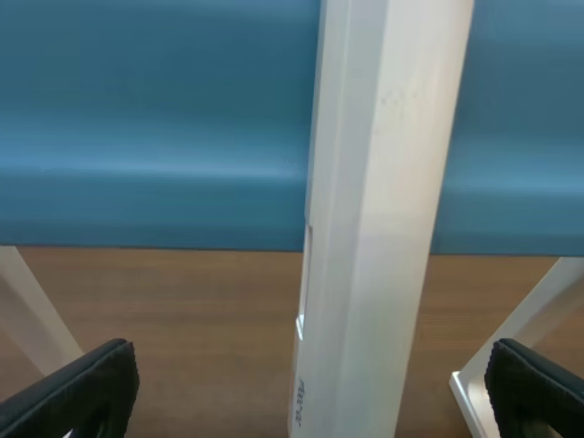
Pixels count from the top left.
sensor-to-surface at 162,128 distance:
100 mm.
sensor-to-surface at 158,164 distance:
100 mm.
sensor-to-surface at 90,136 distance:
100 mm.
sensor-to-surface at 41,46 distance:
92 mm.
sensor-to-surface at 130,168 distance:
100 mm.
